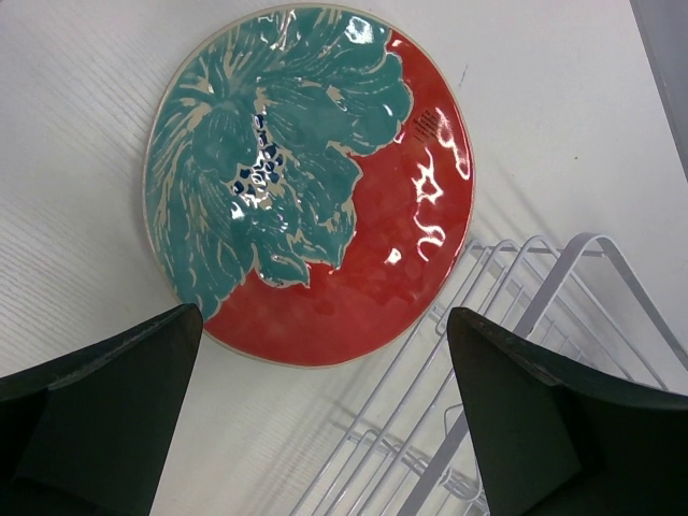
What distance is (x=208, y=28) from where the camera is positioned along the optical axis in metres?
0.226

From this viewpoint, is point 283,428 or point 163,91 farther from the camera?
point 283,428

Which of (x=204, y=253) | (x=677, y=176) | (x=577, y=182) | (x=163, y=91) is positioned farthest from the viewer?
(x=677, y=176)

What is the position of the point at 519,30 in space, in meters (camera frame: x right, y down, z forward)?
(0.138, -0.179, 0.318)

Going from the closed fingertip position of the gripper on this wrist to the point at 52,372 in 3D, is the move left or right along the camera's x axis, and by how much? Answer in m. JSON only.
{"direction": "left", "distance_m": 0.053}

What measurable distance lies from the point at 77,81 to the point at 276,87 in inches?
3.91

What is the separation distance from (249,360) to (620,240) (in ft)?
1.282

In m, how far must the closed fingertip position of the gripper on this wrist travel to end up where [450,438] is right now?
0.124

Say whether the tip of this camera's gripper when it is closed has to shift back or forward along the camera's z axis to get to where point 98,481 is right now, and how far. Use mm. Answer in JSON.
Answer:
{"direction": "back", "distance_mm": 62}

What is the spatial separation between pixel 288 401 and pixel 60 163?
0.650 feet

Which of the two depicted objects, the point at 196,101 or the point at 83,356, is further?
the point at 196,101

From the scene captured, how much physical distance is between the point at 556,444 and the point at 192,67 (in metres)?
0.214

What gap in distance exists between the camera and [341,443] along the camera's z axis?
12.48 inches

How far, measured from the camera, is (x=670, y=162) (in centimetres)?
43.9

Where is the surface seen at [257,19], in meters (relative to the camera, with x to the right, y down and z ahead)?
(-0.042, -0.126, 0.214)

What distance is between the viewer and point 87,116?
0.210 metres

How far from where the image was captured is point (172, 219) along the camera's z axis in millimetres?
221

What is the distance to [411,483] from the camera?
36.3 cm

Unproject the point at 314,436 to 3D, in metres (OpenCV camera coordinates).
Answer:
(-0.018, 0.127, 0.308)

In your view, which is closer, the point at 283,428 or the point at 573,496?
the point at 573,496

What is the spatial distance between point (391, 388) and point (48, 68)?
0.969ft

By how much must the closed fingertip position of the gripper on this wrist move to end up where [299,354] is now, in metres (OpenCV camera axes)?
(-0.020, 0.039, 0.115)

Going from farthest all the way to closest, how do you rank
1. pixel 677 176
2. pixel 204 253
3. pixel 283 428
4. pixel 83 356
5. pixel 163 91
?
pixel 677 176
pixel 283 428
pixel 204 253
pixel 163 91
pixel 83 356

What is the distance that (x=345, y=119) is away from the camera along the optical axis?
10.24 inches

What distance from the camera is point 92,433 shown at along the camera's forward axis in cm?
8.5

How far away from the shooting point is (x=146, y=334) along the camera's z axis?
0.110m
